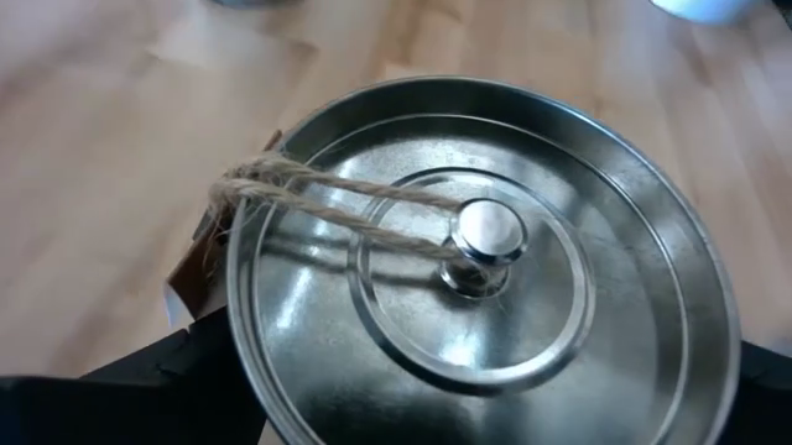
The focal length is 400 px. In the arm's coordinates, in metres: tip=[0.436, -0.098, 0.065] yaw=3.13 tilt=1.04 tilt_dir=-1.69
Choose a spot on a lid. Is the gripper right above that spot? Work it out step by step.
Lid: at (482, 258)
Spot straight below the gripper: (436, 296)
Error right in the image: about 0.001 m
Error up in the image: about -0.008 m (measured parallel to the ground, though from here the point appears above the landing spot)
Image right, in the arm's axes = (cos(yaw), sin(yaw)) = (cos(3.13), sin(3.13)) = (-1.000, 0.012)
Image up, in the arm's axes = (-sin(yaw), cos(yaw)) = (-0.012, -1.000)
Move = error right * image right + error up * image up = 0.001 * (-1.000, 0.012) + (-0.008) * (-0.012, -1.000) = (-0.001, 0.008) m
New position = tip + move = (0.436, -0.098) + (-0.001, 0.008) = (0.435, -0.090) m
Distance to move = sqrt((-0.001)^2 + 0.008^2) = 0.008 m
Lined up (within 0.02 m)? 0.008 < 0.02, so yes
